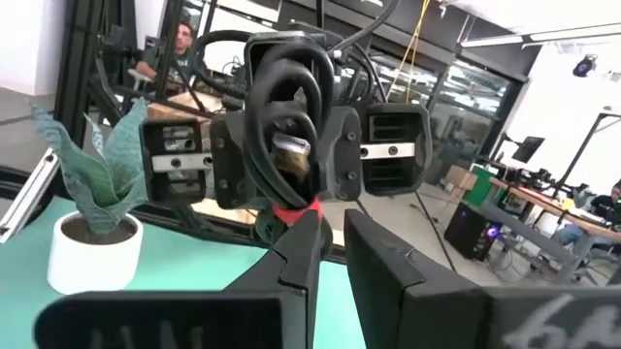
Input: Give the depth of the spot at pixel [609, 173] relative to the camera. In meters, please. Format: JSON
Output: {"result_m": 3.111}
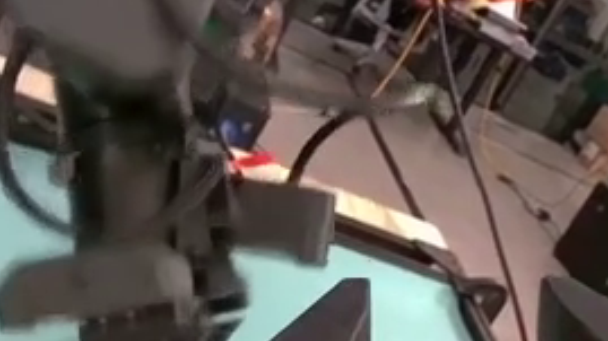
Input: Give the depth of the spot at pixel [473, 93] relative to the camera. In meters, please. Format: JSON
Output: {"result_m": 4.650}
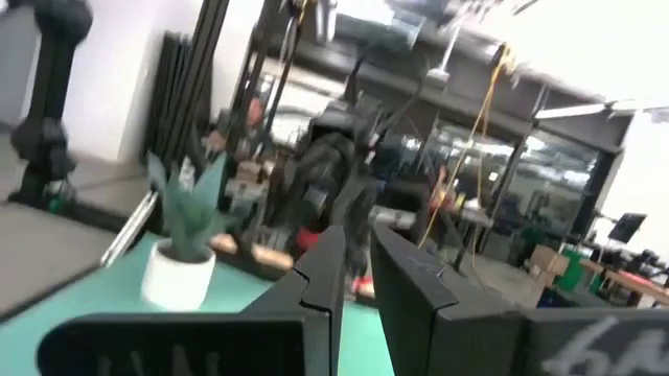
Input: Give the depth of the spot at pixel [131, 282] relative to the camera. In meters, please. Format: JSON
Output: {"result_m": 0.533}
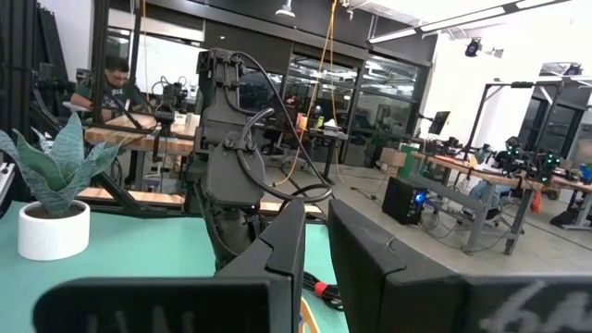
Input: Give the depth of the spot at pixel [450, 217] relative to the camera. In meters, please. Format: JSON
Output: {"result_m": 3.671}
